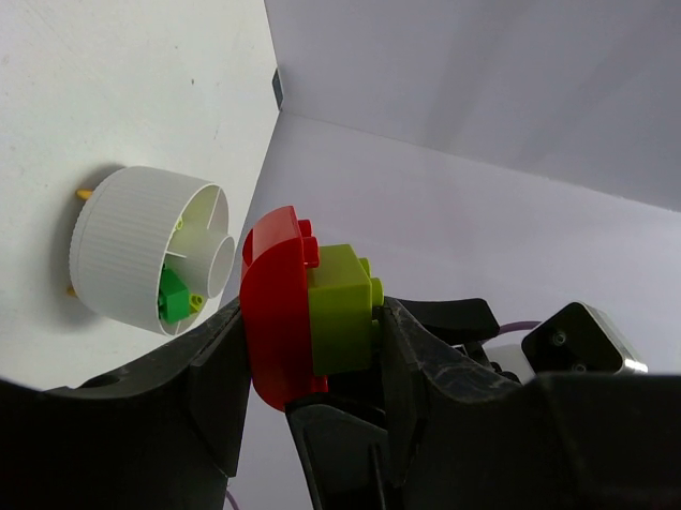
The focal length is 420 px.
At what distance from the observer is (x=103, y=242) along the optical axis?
0.32 metres

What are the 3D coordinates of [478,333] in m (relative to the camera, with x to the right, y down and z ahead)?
(0.068, 0.039, 0.206)

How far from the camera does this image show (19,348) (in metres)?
0.32

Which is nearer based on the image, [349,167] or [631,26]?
[631,26]

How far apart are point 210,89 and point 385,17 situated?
281 mm

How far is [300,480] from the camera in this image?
0.84m

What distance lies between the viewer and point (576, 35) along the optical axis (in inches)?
22.45

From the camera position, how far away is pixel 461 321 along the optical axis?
20.7cm

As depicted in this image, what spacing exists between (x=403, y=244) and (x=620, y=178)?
1.538 ft

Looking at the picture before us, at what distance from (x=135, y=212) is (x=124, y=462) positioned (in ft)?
1.00

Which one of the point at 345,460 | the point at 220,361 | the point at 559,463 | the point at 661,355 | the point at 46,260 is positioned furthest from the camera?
the point at 661,355

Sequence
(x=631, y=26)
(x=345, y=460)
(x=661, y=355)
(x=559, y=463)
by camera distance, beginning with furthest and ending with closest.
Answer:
(x=661, y=355), (x=631, y=26), (x=345, y=460), (x=559, y=463)

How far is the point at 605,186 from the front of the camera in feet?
3.04

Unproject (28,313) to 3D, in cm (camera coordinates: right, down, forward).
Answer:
(-24.4, 4.6, 32.2)

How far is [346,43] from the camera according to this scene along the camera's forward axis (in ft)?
2.28

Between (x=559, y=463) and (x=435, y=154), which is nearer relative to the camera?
(x=559, y=463)

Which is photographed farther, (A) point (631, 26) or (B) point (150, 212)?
(A) point (631, 26)

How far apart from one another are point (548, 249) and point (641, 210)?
23.5cm

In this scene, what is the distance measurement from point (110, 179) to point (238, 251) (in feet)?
1.74

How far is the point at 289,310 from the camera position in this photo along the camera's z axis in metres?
0.12

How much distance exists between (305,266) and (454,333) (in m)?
0.11

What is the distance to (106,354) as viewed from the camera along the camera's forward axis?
0.46 metres

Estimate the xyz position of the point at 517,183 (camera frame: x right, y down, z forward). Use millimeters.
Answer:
(396, -160, 948)
